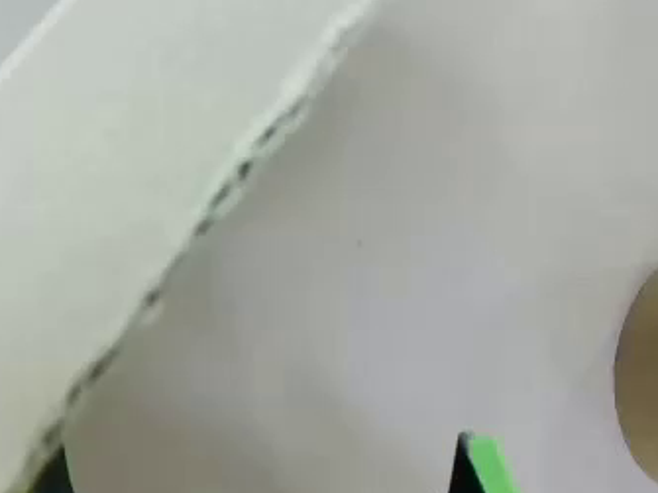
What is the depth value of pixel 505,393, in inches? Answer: 11.0 in
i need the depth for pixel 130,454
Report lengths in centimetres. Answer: 23.9 cm
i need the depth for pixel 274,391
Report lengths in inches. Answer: 10.1 in
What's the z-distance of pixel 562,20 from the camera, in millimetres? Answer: 321 mm
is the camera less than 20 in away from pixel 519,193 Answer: Yes
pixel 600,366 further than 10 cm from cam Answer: Yes
